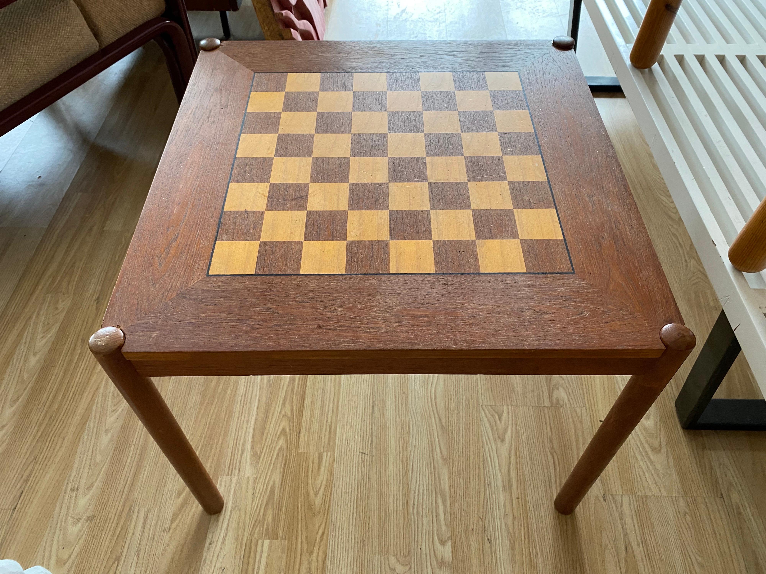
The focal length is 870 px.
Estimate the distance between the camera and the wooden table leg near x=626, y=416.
1062 mm.
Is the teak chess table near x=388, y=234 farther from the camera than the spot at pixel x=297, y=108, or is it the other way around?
The spot at pixel x=297, y=108.
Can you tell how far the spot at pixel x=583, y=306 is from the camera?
1028 mm.
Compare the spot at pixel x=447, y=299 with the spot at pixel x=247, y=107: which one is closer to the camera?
The spot at pixel x=447, y=299.
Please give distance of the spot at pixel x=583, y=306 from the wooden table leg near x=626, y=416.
152 mm.
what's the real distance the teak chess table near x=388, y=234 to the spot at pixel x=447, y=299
133 mm.
